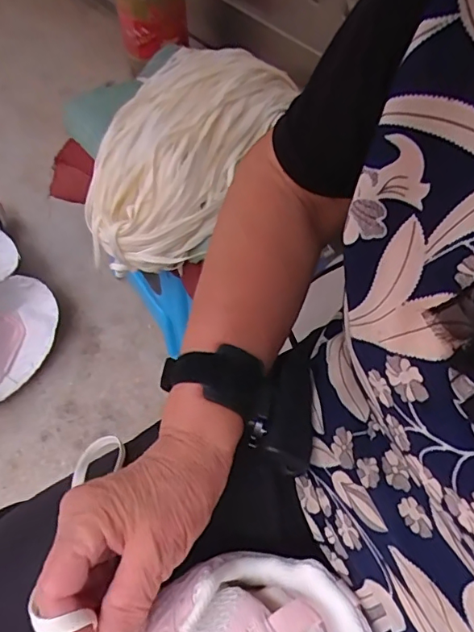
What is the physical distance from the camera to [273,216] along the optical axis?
0.312 m

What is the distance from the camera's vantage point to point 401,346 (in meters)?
0.239

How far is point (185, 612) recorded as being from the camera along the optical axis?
10.39 inches

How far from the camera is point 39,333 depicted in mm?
833

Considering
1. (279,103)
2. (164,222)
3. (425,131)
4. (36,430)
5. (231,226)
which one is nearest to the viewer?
(425,131)

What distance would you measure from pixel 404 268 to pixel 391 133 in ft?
0.202

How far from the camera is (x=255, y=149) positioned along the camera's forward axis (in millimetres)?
339

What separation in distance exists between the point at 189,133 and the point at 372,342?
1.433 ft

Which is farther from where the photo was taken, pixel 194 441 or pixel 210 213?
pixel 210 213

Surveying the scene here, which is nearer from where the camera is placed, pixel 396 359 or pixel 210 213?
pixel 396 359

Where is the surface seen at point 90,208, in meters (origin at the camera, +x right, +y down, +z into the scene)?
(-0.179, -0.132, 0.622)

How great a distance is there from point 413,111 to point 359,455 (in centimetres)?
18.3

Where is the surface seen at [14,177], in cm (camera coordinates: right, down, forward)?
(-47.1, -29.2, 107.4)

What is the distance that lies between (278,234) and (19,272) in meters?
0.622

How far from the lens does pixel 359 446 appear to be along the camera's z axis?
0.293 m

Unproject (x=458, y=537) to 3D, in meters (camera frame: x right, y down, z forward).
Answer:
(0.104, 0.104, 0.239)

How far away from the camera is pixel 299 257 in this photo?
0.327 meters

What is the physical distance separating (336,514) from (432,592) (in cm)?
6.4

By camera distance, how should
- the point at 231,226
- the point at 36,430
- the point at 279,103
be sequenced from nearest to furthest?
the point at 231,226 → the point at 279,103 → the point at 36,430

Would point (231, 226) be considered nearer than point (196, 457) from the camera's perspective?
No

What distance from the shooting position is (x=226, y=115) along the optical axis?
0.625 meters

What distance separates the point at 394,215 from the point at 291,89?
0.532m

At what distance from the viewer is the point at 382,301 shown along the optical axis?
24.8 cm
